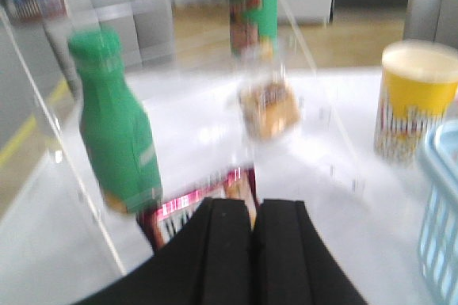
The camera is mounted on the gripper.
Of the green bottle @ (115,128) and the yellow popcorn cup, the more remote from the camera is the yellow popcorn cup.
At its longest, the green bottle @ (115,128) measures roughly 7.4in.
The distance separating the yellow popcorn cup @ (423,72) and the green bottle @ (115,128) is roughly 17.7in.
